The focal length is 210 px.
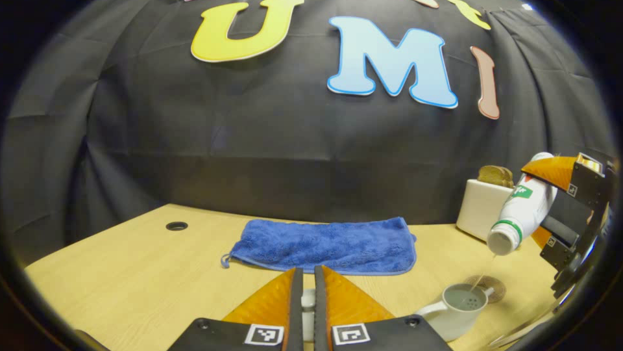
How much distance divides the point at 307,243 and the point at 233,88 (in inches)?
19.89

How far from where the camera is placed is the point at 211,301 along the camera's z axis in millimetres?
218

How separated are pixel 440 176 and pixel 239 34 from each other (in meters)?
0.806

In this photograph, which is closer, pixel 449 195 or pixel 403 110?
pixel 403 110

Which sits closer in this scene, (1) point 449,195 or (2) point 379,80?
(2) point 379,80

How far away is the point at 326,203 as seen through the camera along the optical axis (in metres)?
0.605

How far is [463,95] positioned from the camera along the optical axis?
52.1 centimetres

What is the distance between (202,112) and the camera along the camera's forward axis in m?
0.534

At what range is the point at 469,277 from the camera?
277mm

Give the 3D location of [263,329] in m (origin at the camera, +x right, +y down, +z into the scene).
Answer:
(-0.018, 0.065, 0.056)

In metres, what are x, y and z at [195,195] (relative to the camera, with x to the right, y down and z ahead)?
(-0.376, 0.074, 0.602)

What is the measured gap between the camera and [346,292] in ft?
0.323

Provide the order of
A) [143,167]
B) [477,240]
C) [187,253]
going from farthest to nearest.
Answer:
[143,167], [477,240], [187,253]

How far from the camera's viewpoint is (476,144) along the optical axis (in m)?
0.558

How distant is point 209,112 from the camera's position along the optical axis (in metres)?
0.536

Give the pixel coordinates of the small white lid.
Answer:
(308, 312)

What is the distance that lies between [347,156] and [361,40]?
0.426 meters

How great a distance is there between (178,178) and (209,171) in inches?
4.83
